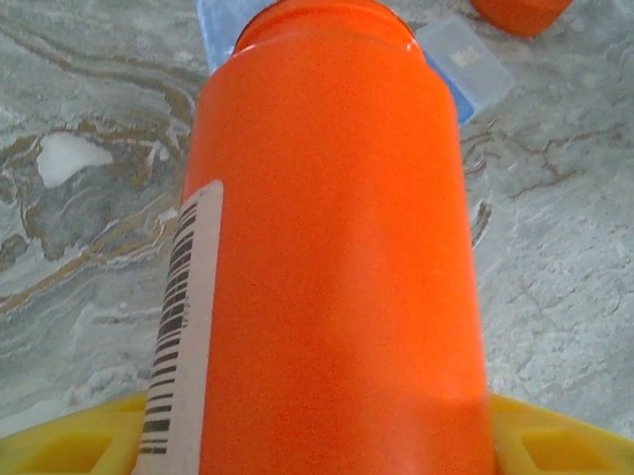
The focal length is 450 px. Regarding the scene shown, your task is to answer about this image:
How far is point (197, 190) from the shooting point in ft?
0.229

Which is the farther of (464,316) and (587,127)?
(587,127)

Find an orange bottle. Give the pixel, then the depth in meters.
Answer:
(325, 254), 0.058 meters

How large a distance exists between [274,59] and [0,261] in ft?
0.347

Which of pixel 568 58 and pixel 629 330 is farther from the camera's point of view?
pixel 568 58

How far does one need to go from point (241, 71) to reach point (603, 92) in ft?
0.746

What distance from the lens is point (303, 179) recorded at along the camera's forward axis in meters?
0.062

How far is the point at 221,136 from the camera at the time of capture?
0.070m

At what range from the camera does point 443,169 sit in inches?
2.86

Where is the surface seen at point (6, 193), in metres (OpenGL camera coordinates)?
(-0.093, 0.013, -0.133)

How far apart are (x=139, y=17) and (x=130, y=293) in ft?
0.348

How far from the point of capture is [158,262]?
13.8cm

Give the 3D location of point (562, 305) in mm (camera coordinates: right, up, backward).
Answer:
(95, -26, -176)

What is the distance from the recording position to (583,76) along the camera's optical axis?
231 millimetres

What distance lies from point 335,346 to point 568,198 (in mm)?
182

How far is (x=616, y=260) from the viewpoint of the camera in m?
0.192

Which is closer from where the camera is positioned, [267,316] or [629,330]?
[267,316]

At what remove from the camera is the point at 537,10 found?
21.2 cm
